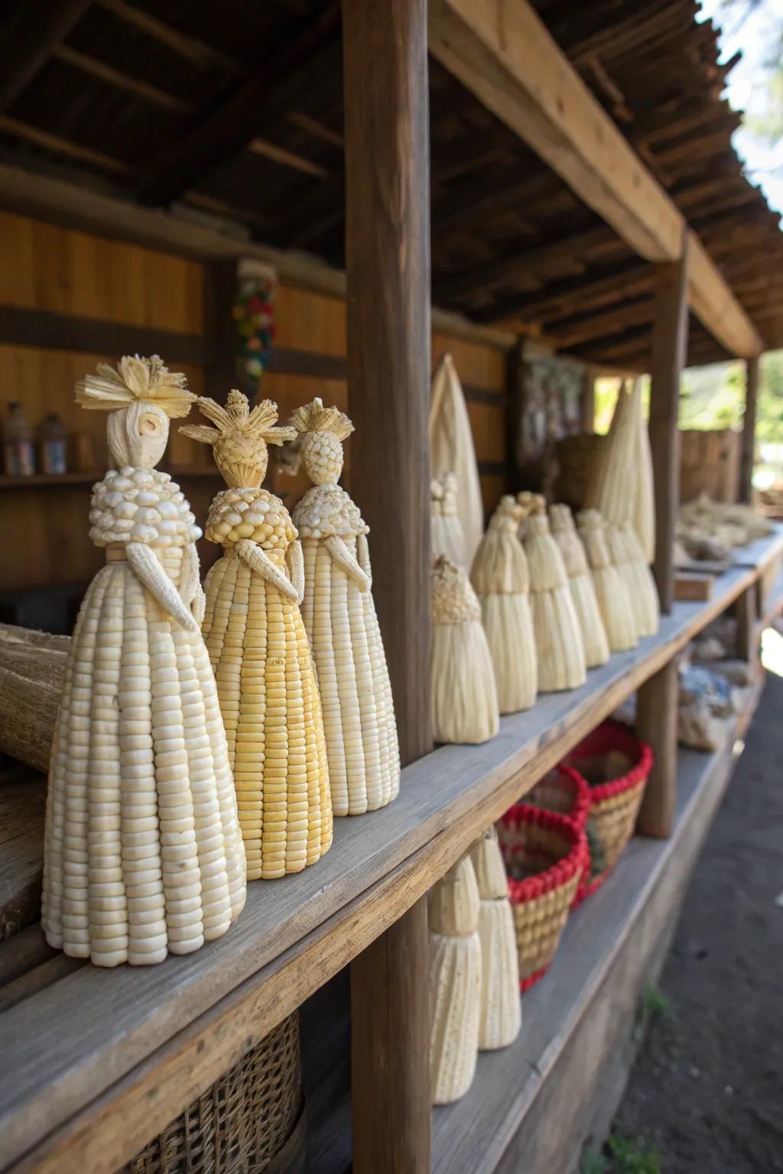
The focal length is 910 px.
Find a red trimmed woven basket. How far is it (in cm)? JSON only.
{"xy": [540, 880], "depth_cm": 90.9}
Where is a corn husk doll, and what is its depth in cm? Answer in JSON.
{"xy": [140, 713], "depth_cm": 39.5}
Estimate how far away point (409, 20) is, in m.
0.59
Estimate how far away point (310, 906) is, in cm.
46.2
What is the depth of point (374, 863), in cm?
50.6
